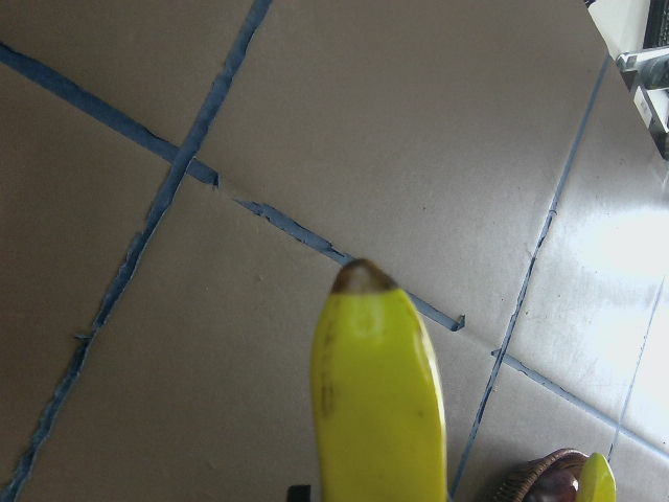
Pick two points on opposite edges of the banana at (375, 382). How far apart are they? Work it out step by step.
Real size ≈ 3.7 cm
Edges: (312, 388), (438, 377)
Size in pixels = √((438 − 312)² + (388 − 377)²) = 126 px
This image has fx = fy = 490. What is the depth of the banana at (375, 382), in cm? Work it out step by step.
Distance = focal length × real size / size in pixels = 490 × 3.7 / 126 = 14.4 cm
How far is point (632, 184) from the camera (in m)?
0.690
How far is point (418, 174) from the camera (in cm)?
40.7
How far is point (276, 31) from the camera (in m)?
0.309
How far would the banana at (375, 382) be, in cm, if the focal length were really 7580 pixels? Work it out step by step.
Distance = focal length × real size / size in pixels = 7580 × 3.7 / 126 = 222.6 cm
